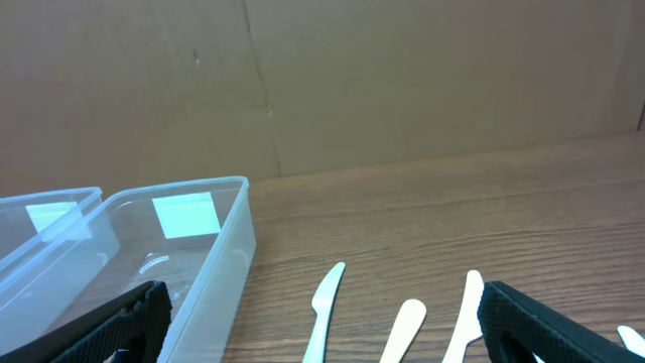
Horizontal side of the white plastic utensil located at (410, 317) where the fingertips appear: left
camera-frame move from the white plastic utensil located at (410, 317) to the knife located at (326, 292): 7.9 cm left, 0.8 cm up and 4.4 cm forward
